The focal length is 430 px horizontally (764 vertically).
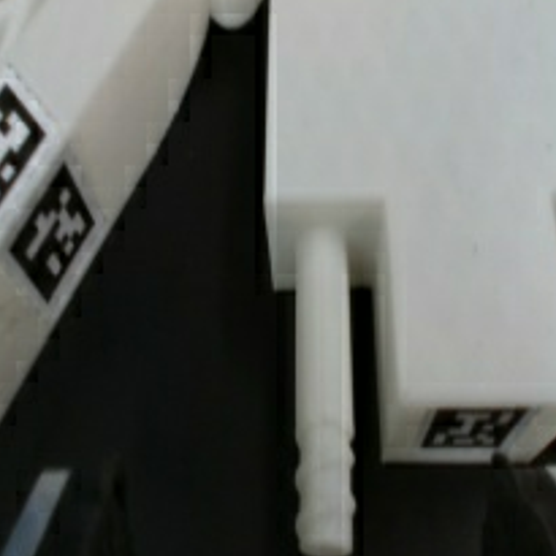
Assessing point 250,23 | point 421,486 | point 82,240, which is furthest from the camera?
point 250,23

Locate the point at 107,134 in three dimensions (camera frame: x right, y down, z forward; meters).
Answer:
(-0.054, -0.026, 0.137)

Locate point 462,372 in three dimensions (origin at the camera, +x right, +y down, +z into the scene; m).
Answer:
(0.042, 0.012, 0.097)

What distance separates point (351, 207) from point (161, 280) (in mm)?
66

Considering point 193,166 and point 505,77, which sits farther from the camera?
point 193,166

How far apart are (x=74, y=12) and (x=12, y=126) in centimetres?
2.8

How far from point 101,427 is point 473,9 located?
129mm

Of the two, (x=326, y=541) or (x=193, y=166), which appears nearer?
(x=326, y=541)

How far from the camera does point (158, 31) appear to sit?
14.3 centimetres

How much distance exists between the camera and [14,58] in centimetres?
13.3

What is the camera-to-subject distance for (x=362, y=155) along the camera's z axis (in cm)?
11.3

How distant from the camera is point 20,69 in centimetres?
13.1

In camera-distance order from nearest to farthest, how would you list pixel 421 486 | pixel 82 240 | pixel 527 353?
pixel 527 353 → pixel 421 486 → pixel 82 240

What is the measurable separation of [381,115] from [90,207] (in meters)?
0.092

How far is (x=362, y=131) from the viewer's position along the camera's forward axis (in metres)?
0.115

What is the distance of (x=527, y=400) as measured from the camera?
96 millimetres

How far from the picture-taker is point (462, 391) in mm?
97

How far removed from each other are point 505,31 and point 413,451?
71 mm

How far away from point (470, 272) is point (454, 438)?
2.5cm

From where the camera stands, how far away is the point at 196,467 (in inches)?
4.89

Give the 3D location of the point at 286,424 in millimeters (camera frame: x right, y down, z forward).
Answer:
(2, 24, 126)

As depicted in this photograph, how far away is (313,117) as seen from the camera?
0.383 feet

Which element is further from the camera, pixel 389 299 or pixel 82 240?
pixel 82 240
